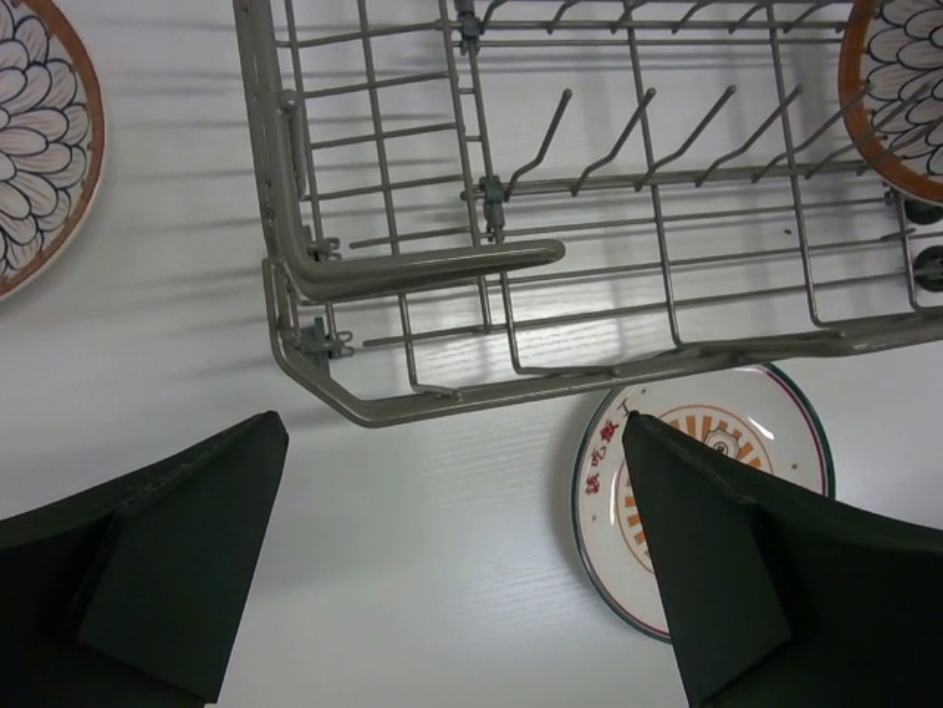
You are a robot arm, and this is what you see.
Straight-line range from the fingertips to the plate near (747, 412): 0.32 m.
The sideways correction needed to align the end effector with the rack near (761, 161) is 0.21 m right.
